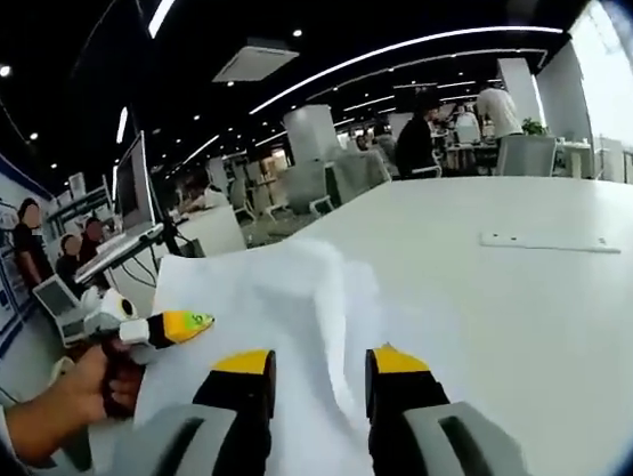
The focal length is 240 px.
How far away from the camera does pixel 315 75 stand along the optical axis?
377.6 centimetres

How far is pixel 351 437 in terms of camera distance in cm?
12.7

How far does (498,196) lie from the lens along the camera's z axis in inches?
19.53

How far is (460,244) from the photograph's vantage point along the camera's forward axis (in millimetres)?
343

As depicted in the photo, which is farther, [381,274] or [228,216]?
[228,216]

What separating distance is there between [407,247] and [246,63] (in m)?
3.310

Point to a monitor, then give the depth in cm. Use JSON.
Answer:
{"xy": [134, 188], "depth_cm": 51.0}

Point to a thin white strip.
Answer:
(548, 242)

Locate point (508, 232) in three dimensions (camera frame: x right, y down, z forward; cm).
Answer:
(33.7, -1.2, 32.4)

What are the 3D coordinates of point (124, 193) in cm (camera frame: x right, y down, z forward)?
(-60.4, -14.4, 57.0)

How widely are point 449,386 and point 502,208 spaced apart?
0.465 meters

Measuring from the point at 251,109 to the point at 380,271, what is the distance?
220.49 inches

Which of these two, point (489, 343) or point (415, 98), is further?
point (415, 98)

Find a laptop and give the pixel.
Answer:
[57,300]

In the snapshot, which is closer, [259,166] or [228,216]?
[228,216]

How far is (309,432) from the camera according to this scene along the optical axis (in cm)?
13.9

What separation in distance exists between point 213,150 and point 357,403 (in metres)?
6.171

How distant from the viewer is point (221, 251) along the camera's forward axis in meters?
1.880

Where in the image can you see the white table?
(525, 320)

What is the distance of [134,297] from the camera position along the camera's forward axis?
1.212 metres

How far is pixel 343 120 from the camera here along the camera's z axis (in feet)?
20.147
